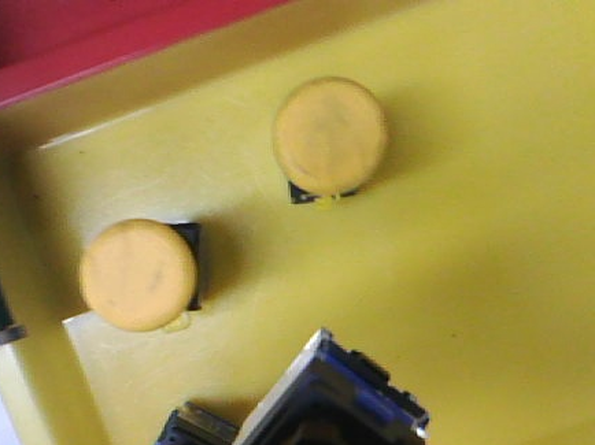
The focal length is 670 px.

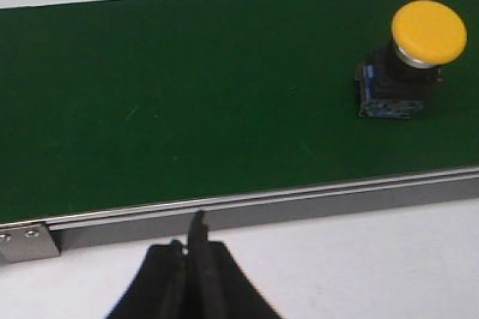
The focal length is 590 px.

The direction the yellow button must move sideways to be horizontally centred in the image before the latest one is right.
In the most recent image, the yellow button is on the right.
